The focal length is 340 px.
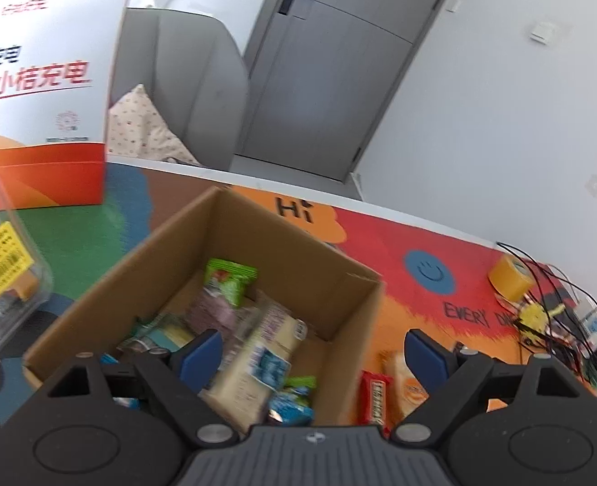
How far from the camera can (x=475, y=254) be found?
22.64 inches

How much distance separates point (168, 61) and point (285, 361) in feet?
2.50

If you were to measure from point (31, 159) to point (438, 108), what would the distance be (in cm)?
155.1

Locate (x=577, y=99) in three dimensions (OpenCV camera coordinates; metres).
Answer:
(0.836, -0.447, 0.690)

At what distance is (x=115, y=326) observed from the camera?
19.4 cm

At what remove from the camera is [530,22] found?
848mm

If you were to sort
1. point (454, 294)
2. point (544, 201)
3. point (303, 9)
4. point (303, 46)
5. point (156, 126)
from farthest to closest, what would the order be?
point (303, 46), point (303, 9), point (544, 201), point (156, 126), point (454, 294)

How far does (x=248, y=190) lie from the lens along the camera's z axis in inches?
18.10

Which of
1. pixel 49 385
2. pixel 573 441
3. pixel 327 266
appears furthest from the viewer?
pixel 327 266

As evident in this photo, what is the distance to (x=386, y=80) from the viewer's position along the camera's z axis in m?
1.73

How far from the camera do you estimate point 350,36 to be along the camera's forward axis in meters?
1.54

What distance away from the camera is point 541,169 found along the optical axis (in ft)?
2.73

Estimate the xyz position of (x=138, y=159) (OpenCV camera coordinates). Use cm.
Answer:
(-22.5, -11.7, 42.9)

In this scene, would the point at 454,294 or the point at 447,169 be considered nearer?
the point at 454,294

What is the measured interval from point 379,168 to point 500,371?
6.109ft

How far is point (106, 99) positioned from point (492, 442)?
35.3cm

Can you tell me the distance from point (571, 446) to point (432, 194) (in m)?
1.43

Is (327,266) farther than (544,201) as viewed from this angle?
No

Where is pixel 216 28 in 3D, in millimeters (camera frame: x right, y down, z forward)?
(-215, -543, 718)

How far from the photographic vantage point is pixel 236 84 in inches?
30.41

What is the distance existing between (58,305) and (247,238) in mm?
182

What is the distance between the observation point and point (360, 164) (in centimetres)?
206.4

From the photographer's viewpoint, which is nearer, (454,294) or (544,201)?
(454,294)
